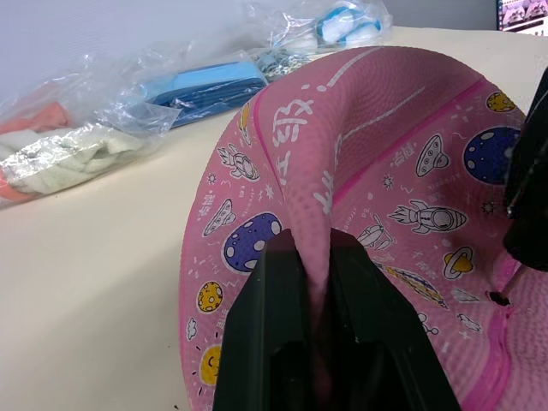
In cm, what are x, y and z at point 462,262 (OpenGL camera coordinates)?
(6.5, -1.9, -11.7)

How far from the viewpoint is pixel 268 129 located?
9.8 cm

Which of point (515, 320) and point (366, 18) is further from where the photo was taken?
point (366, 18)

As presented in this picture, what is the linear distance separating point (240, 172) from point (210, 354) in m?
0.065

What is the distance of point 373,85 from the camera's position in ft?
0.367

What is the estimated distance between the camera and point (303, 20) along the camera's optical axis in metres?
0.611

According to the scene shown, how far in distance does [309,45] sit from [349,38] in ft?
0.234

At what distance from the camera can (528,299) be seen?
0.109 m

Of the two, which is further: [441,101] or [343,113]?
[441,101]

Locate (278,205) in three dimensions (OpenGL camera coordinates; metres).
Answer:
(0.001, 0.001, -0.119)

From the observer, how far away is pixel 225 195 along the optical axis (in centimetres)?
13.3

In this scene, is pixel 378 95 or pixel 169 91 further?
pixel 169 91

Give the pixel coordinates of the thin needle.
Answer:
(512, 282)

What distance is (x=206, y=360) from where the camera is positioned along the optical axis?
0.101 meters

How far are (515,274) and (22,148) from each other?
1.356 feet

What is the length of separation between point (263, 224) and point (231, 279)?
0.071 feet

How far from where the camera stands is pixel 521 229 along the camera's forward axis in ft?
0.326

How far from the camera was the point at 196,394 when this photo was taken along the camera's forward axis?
0.099m
